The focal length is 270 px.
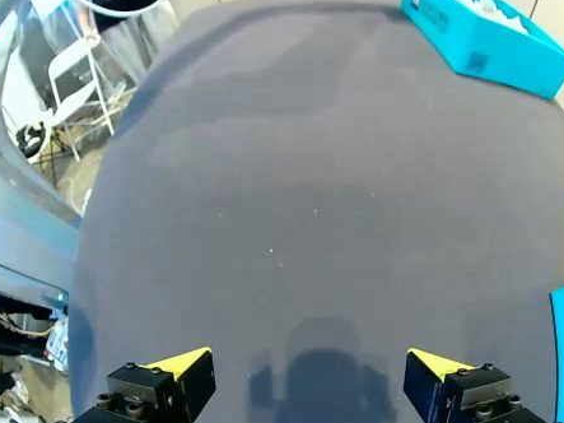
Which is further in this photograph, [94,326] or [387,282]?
[94,326]

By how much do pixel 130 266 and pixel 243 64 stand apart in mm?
392

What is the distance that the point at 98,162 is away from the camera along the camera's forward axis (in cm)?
160.8

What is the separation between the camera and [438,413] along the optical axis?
0.194 feet

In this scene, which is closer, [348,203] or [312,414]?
[312,414]

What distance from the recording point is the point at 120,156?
391 millimetres

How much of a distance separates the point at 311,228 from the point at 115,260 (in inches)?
10.00

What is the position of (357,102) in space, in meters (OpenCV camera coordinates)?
(0.103, -0.162, 0.357)

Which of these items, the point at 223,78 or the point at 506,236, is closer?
the point at 506,236

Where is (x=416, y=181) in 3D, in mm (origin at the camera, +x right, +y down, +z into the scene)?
(155, -40, 283)

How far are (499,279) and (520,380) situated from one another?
12.1 cm

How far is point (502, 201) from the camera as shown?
255 mm

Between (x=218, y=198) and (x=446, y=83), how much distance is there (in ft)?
1.370

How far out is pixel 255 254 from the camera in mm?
271

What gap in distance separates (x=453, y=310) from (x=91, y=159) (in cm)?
224.3

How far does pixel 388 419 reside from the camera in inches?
6.85

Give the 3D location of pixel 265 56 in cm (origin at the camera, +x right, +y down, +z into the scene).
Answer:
(-3.8, -29.9, 45.4)

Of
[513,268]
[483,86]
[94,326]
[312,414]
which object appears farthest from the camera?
[483,86]

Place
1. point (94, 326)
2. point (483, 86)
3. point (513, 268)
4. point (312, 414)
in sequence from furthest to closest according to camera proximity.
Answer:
1. point (483, 86)
2. point (94, 326)
3. point (513, 268)
4. point (312, 414)

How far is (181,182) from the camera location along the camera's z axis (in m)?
0.334

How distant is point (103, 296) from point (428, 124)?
49.1 cm

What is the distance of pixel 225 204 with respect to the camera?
0.305m

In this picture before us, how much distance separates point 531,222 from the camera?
0.235 metres
